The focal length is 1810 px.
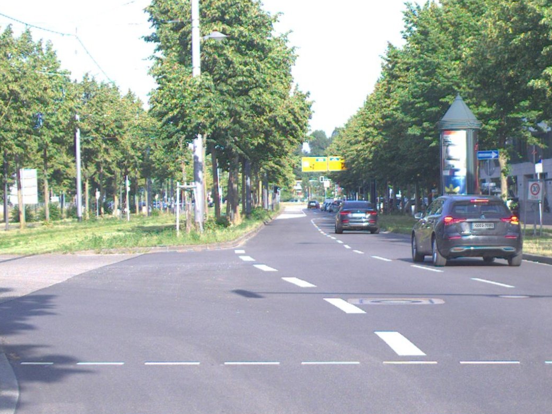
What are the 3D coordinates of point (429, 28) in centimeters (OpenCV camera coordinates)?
(642, -740, 7533)

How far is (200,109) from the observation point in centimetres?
5561

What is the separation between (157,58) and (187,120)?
29.3ft

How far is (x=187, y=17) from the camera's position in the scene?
65.4m

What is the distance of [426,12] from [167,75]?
51.6ft

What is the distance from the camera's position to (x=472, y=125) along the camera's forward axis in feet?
230

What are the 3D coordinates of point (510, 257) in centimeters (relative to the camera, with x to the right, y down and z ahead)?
(464, 99, 3573)

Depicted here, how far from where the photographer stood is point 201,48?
6620 centimetres

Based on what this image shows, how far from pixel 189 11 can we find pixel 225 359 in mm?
49321

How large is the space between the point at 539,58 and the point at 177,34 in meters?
19.5

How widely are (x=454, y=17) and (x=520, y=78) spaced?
22.0 m

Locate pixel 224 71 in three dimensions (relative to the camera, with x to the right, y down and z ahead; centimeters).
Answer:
(-190, -496, 6662)

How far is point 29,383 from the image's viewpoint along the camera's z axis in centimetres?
1446

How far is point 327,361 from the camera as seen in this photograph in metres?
16.2

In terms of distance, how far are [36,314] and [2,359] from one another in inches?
232

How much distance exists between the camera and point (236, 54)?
65335 millimetres

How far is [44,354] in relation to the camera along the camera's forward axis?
668 inches

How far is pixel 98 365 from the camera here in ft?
52.3
